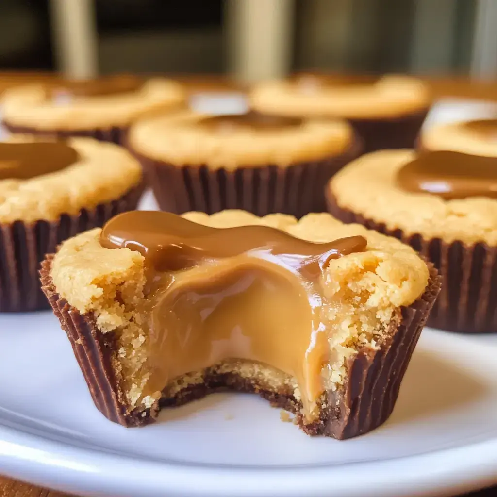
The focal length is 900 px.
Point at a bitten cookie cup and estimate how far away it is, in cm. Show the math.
Pixel: (348, 315)
Opposite edges: (61, 324), (419, 330)
Apparent size = sqrt((419 - 61)^2 + (330 - 324)^2) = 358 px
Actual size ≈ 4.5 cm
Depth = focal length * actual size / apparent size = 900 * 4.5 / 358 = 11.3 cm
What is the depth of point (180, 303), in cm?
11.6
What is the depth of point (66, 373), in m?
0.12
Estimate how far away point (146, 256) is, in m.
0.11
